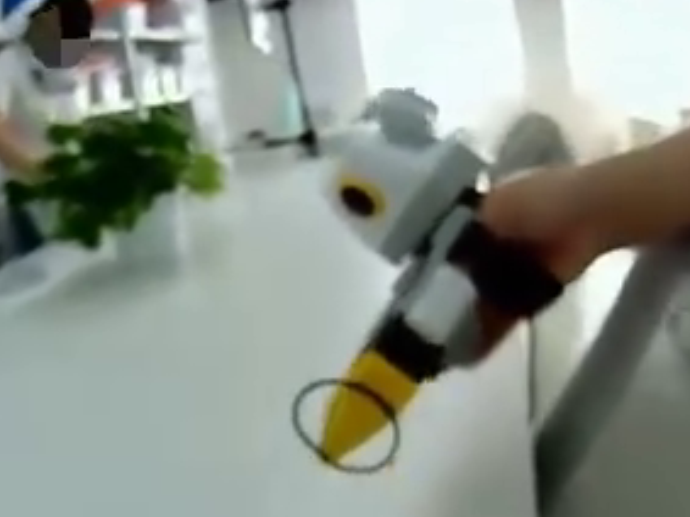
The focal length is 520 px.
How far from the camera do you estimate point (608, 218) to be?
264mm

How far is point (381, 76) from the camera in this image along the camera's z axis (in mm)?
4993

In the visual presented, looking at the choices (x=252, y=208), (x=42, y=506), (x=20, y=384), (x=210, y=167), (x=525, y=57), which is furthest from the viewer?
(x=525, y=57)

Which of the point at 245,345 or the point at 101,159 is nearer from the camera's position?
the point at 245,345

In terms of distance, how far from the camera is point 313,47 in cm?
509.2

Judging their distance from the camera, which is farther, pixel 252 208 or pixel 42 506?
pixel 252 208

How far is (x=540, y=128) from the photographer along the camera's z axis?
40.78 inches

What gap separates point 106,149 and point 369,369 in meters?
0.739

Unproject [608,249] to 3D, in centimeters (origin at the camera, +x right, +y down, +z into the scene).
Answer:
(15.4, -1.1, 27.5)

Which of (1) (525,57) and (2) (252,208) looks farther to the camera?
(1) (525,57)

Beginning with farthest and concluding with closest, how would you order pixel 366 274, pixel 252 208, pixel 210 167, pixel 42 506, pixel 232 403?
pixel 252 208 → pixel 210 167 → pixel 366 274 → pixel 232 403 → pixel 42 506

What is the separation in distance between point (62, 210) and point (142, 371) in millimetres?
448

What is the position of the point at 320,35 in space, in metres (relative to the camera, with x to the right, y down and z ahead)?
(-0.166, -2.327, 5.047)

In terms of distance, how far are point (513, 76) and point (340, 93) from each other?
1742mm

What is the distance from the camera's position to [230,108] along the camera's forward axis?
502.7cm

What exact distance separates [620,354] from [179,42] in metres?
4.542

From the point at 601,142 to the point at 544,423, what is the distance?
5030 millimetres

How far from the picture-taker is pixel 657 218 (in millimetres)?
262

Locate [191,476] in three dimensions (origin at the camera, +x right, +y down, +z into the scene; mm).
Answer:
(-112, 161, 346)

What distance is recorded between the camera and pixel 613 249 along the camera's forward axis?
0.276 metres

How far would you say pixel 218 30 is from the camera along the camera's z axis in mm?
4850

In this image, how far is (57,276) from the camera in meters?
0.954

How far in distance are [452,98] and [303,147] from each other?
3.186 m
